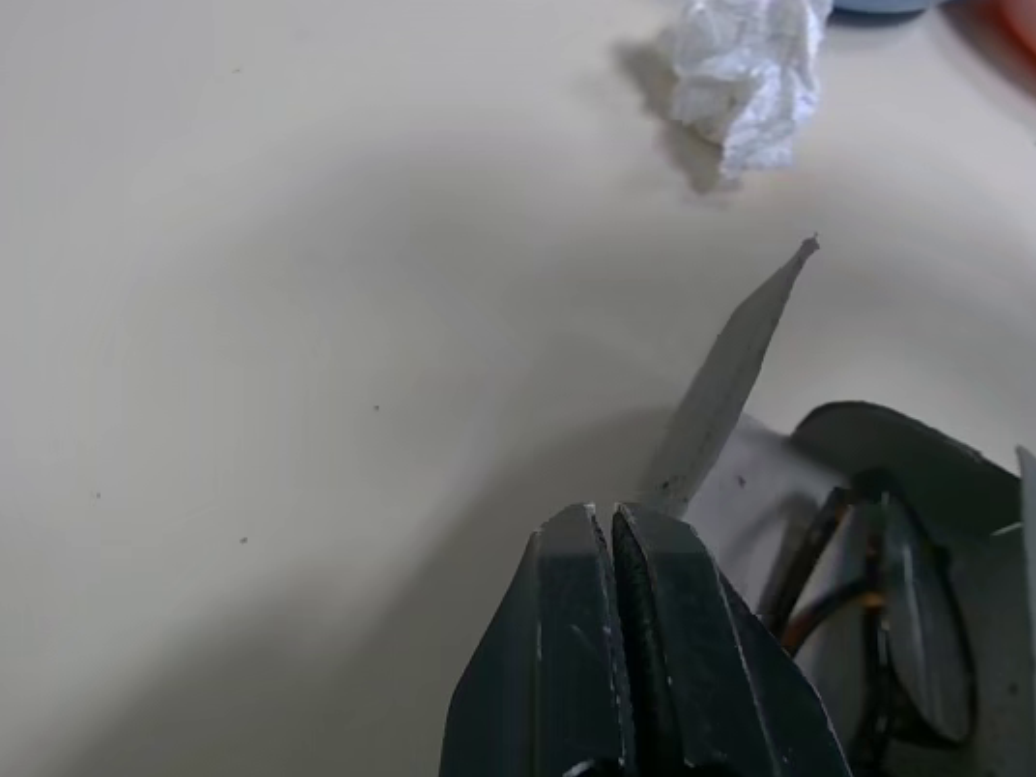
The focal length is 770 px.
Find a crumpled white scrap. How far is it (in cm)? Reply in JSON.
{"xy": [750, 76], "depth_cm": 23.0}
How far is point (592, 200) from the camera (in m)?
0.219
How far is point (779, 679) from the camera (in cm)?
6.5
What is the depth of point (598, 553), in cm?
7.8
